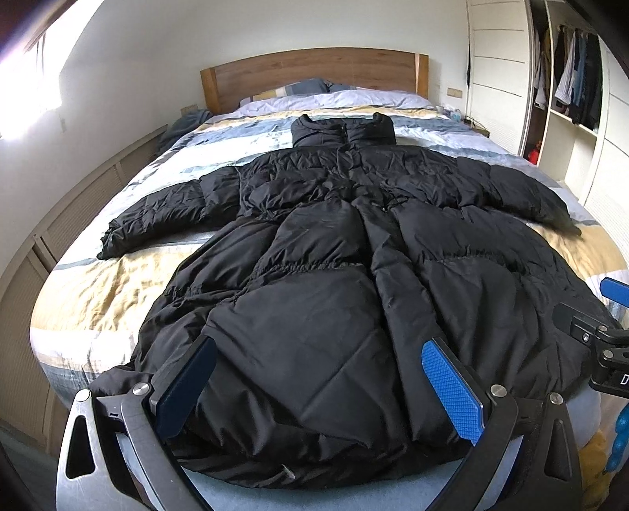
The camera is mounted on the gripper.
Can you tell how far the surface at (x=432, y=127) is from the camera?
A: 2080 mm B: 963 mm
B

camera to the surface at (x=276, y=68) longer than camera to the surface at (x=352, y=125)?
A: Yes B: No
A

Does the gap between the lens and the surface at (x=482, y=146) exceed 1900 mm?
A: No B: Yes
A

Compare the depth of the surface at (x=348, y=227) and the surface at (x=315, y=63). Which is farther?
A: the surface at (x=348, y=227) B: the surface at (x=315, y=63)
B

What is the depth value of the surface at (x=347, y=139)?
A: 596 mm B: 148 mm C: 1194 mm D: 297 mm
A

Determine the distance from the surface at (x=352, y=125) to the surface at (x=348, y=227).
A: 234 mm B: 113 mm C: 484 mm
C

